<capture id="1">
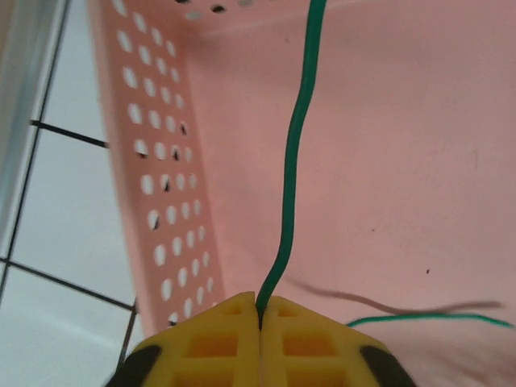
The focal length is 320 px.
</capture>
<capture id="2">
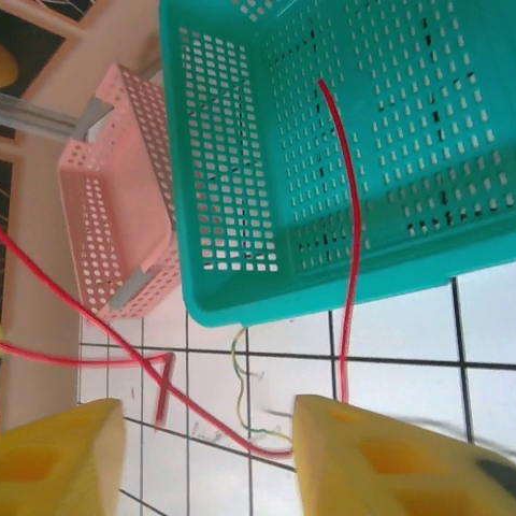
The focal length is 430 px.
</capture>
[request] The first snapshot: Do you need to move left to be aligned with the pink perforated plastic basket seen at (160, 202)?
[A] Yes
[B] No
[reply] [A]
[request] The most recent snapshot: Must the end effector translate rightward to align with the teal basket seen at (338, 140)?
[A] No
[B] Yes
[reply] [B]
